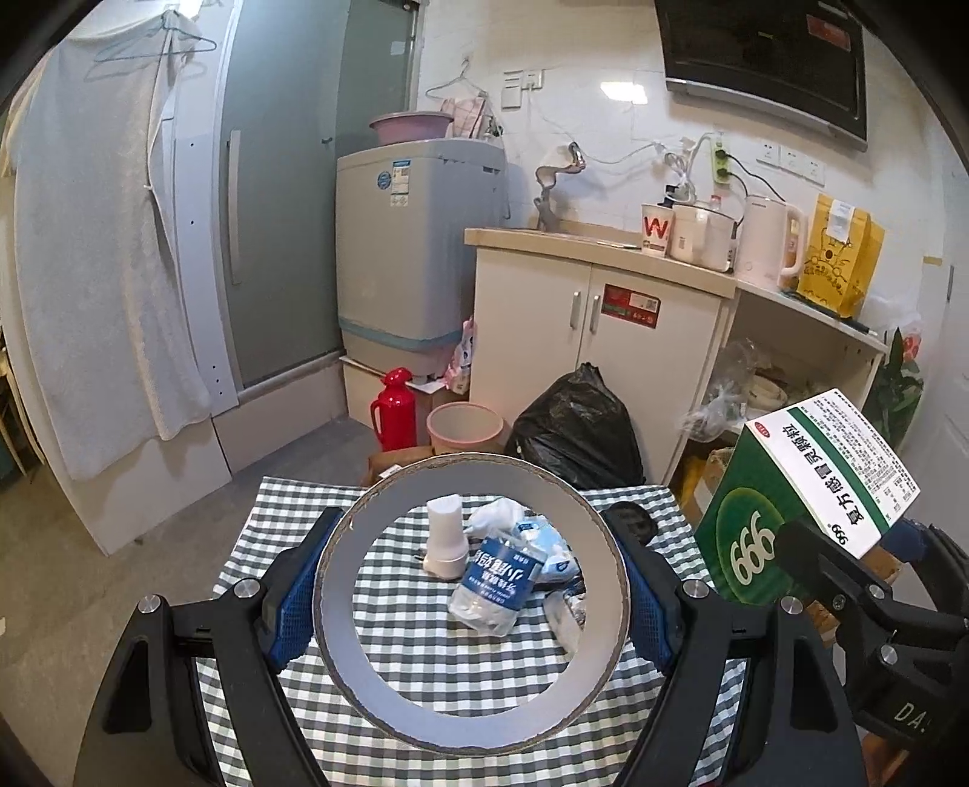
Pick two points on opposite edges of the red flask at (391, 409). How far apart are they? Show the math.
Actual size ≈ 14.8 cm
Opposite edges: (370, 411), (415, 407)
Size in pixels = sqrt((415 - 370)^2 + (411 - 407)^2) = 45 px
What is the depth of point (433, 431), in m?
1.096
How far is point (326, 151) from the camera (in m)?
1.026
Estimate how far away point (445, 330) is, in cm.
118.0
